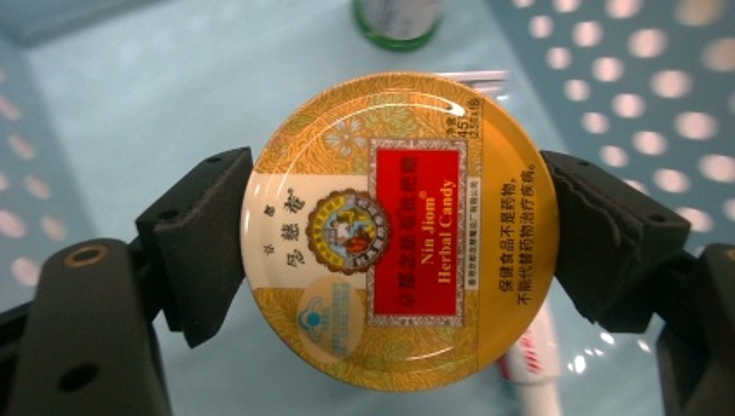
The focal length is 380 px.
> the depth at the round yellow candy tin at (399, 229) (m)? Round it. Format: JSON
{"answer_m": 0.07}
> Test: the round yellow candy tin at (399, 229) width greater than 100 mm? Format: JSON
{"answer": false}
